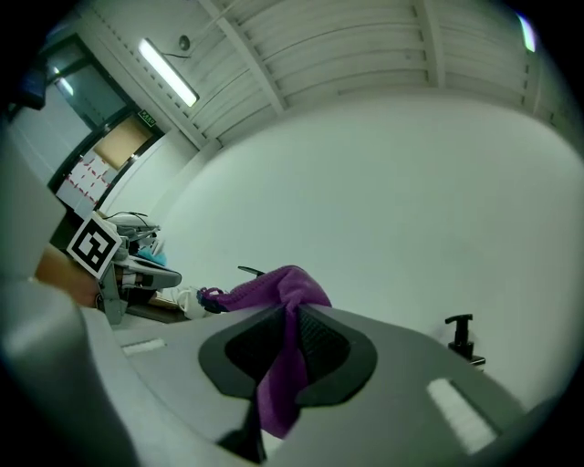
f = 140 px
Between the point at 385,275 and the point at 173,200, the lens is nearest to the point at 385,275.
The estimated depth of the point at 349,174 from the camera is 16.2 inches.
In the comparison between the point at 267,172 and the point at 334,195, the closer to the camera is the point at 334,195.
The estimated depth of the point at 329,175 from the camera is 17.8 inches.
In camera coordinates, the point at 407,144 has a depth of 14.3 inches.
Between the point at 385,275 and the point at 267,172, the distance is 25.9 inches.
